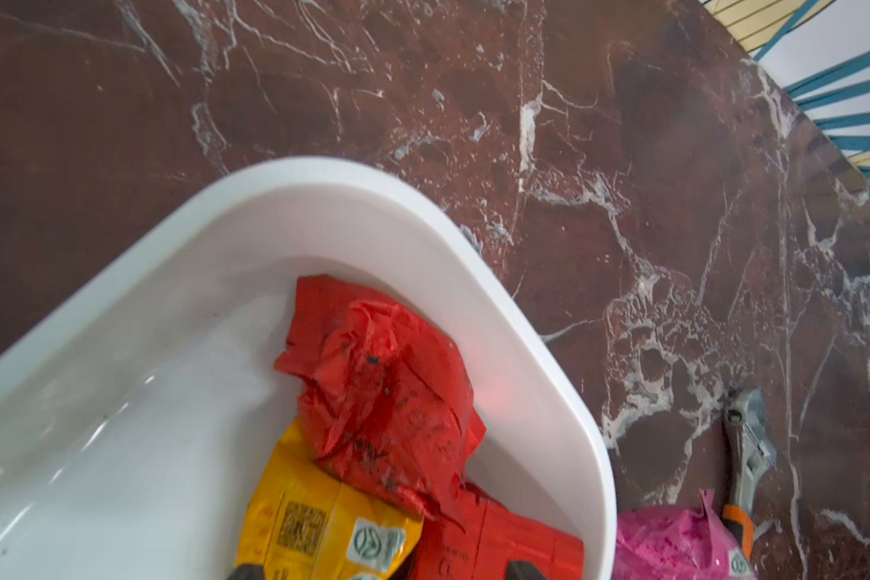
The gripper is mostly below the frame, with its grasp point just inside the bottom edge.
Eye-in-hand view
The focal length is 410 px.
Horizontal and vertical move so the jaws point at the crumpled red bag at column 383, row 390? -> 0.0 inches left, then 0.6 inches up
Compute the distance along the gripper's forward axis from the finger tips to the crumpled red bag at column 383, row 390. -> 2.1 inches
